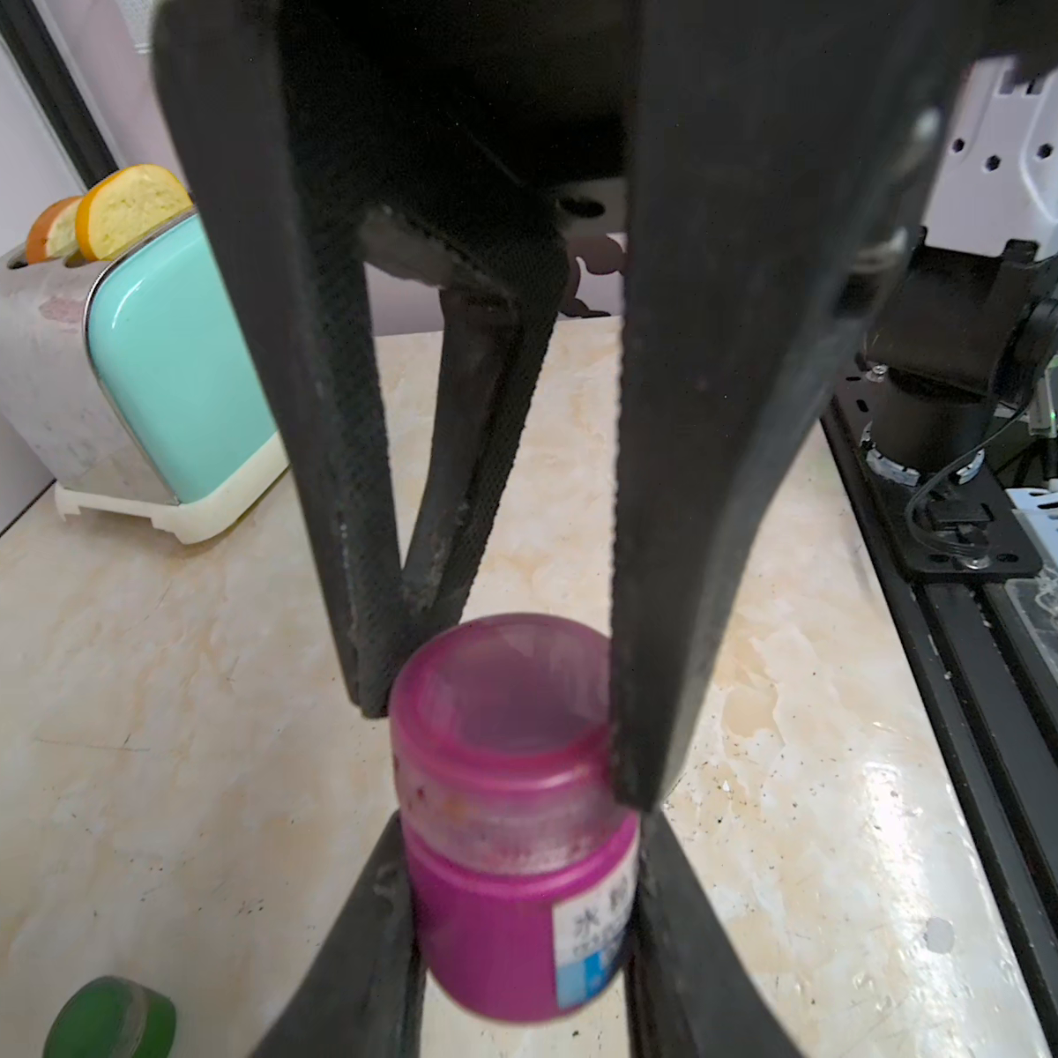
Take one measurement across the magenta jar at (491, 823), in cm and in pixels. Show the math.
True size ≈ 2.7 cm
Edges: (403, 837), (619, 803)
Size in the image = √((619 - 403)² + (837 - 803)²) = 219 px
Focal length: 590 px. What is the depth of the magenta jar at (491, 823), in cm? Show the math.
Depth = focal length × true size / size in the image = 590 × 2.7 / 219 = 7.3 cm
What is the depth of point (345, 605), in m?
0.077
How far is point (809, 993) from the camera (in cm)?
23.0
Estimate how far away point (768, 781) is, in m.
0.286
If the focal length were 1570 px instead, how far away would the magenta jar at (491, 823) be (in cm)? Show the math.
Depth = focal length × true size / size in the image = 1570 × 2.7 / 219 = 19.4 cm
